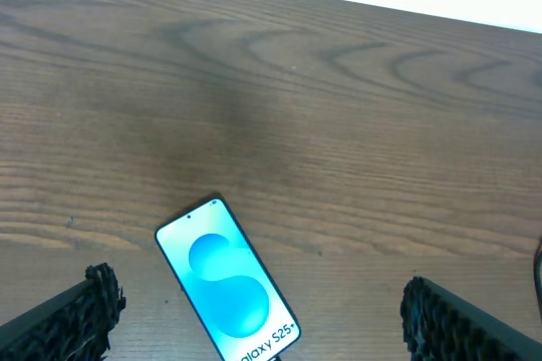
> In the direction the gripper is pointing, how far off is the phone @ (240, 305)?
Around 15.2 cm
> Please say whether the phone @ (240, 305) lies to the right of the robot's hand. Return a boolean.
False
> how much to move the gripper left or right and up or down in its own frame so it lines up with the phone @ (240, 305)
1.9 cm left / 16.7 cm down
